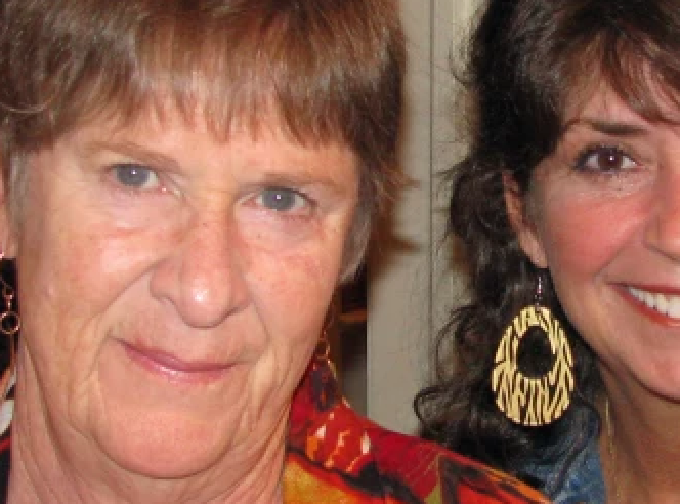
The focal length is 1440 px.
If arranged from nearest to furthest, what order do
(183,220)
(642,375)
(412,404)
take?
(183,220) → (642,375) → (412,404)

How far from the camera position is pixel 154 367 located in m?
1.11

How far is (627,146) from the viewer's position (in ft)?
4.25

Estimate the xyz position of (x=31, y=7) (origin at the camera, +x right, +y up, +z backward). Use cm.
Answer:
(-23, 18, -112)

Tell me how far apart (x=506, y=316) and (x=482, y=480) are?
1.10 feet

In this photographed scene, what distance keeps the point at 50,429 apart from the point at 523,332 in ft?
1.75

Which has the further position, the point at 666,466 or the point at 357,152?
the point at 666,466

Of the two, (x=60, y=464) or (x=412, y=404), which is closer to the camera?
(x=60, y=464)

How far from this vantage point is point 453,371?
64.1 inches

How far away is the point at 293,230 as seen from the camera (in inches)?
44.2

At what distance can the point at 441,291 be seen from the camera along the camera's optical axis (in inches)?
67.2

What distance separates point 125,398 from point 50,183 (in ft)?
0.57

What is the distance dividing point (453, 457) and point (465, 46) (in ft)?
1.72

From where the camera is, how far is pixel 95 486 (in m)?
1.19

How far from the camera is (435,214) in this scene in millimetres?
1704

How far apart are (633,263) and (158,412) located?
1.51 feet

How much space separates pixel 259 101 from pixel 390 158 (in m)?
0.15

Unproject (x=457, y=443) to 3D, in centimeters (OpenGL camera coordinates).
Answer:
(13, -21, -156)

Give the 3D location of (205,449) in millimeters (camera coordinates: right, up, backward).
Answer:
(-105, -155, -1124)

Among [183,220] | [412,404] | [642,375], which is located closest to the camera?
[183,220]

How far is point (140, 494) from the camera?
1.17 meters

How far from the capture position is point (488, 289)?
1546 mm
